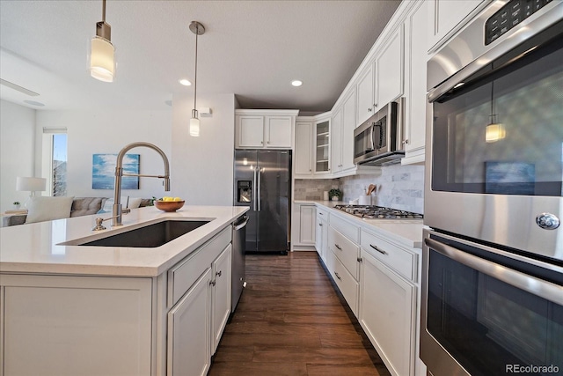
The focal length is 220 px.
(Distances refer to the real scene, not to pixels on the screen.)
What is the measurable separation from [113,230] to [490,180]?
1.51 metres

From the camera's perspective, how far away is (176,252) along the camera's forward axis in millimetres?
741

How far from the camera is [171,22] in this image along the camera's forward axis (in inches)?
80.8

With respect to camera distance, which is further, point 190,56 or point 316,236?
point 316,236

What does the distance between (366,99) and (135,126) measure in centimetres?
468

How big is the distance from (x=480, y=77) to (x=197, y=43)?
2529 mm

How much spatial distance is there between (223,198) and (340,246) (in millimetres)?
2161

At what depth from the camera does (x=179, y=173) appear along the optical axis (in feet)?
11.8

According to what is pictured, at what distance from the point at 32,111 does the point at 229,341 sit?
6.30 meters

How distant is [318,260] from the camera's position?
136 inches

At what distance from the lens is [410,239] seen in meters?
0.99

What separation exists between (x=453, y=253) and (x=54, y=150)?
22.6 ft

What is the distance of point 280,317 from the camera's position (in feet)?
6.13

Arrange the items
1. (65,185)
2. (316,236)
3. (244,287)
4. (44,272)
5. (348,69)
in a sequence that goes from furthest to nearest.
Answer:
(65,185)
(316,236)
(348,69)
(244,287)
(44,272)

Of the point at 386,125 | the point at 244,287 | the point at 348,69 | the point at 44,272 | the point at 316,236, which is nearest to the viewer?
the point at 44,272

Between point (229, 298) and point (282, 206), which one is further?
point (282, 206)

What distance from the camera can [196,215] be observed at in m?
1.71

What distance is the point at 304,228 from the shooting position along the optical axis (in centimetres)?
388

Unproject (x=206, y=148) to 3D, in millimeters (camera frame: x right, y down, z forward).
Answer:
(-1216, -640, 3592)

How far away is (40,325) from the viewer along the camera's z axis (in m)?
0.65

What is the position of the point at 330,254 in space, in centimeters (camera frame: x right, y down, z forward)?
(57, 78, 260)

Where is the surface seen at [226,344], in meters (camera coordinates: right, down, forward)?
(-0.38, 1.09, 1.55)
